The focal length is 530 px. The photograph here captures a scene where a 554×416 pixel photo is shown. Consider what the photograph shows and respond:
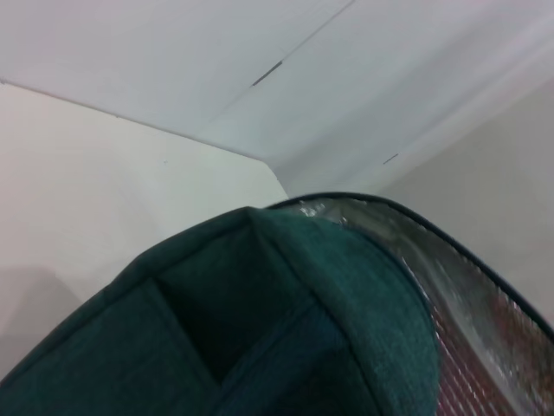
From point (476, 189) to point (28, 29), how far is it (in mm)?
1386

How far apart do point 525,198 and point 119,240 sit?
4.464 feet

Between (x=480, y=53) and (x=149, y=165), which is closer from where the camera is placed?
(x=149, y=165)

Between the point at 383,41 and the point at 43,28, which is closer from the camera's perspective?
the point at 43,28

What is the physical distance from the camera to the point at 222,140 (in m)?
0.690

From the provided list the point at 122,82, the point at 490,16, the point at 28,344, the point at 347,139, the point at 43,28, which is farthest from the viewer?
the point at 347,139

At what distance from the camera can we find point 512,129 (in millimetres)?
1491

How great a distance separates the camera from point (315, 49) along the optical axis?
600 mm

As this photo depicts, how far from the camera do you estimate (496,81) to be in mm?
1133

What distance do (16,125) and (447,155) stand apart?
4.432 ft

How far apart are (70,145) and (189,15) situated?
0.475 feet

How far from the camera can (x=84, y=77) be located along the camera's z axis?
0.444 metres

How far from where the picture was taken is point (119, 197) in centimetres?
45.1

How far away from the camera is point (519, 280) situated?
151.2cm

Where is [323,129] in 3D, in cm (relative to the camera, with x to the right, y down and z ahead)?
(8.3, -12.9, 84.2)

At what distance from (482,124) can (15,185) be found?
1.396 metres

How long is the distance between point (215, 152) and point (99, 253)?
1.054ft

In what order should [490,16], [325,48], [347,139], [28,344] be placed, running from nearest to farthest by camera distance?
[28,344] → [325,48] → [490,16] → [347,139]

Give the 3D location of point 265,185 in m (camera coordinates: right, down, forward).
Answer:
(-0.009, -0.037, 0.783)

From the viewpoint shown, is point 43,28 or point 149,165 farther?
point 149,165

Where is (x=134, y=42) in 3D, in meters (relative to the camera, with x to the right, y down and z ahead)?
(-0.112, -0.138, 0.438)

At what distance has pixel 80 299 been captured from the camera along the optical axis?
34.6 cm

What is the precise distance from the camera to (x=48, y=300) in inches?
12.73
